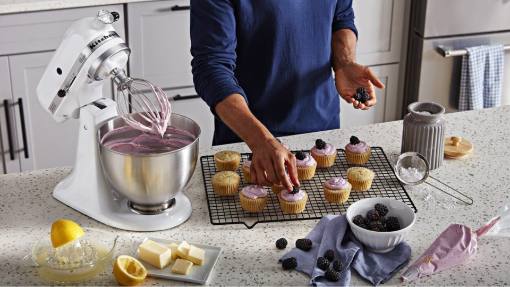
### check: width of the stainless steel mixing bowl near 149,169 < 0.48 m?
Yes.

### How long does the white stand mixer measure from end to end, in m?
0.43 m.

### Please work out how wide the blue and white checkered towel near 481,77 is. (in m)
0.16 m.

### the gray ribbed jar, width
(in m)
0.10 m.

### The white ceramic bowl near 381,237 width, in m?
0.13 m.

